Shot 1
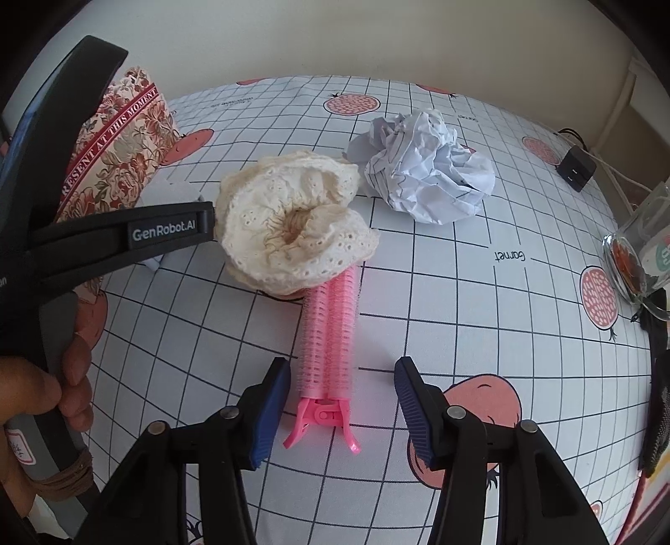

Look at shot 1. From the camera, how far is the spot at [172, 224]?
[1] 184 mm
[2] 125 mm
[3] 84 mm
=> 3
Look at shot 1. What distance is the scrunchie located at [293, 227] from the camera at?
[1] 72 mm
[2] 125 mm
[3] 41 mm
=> 2
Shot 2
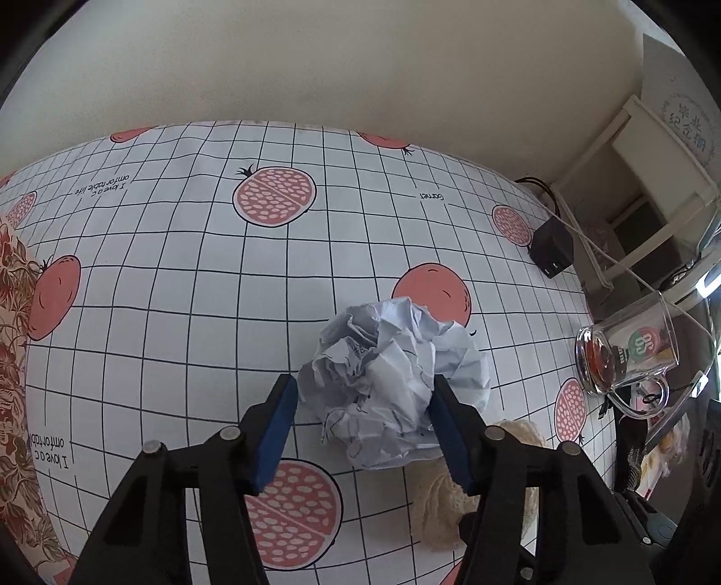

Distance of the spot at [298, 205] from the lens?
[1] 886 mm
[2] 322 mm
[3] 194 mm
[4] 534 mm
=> 3
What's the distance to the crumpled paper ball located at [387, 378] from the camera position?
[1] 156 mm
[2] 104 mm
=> 2
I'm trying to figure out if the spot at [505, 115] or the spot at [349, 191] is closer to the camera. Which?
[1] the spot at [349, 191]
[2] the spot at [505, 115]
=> 1
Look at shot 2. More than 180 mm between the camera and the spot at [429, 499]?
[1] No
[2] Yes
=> 1
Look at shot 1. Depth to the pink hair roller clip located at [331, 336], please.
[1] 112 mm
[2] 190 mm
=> 1
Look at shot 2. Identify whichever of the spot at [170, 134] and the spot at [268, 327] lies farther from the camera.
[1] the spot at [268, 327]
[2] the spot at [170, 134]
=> 2
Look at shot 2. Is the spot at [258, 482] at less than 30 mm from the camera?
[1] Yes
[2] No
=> 2
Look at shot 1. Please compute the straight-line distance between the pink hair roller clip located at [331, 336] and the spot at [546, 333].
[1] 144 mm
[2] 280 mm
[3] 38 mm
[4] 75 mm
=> 1
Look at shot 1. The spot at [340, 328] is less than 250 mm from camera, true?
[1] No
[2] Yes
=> 2
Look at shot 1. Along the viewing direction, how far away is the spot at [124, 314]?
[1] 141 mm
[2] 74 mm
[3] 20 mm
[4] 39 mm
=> 1
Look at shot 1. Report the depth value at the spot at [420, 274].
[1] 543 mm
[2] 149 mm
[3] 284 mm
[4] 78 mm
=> 2
